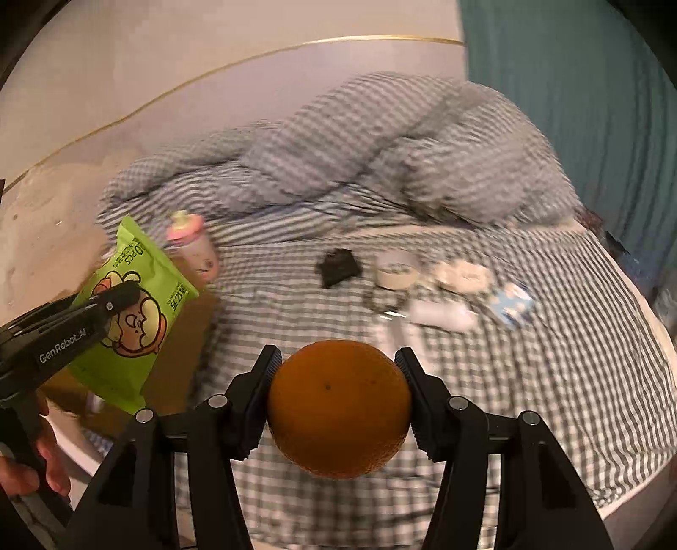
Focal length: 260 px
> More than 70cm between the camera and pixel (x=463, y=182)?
No.
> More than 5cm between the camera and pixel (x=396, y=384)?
Yes.
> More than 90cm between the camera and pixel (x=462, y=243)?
No.
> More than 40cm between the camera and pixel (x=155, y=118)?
Yes.
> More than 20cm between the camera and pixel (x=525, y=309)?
Yes.
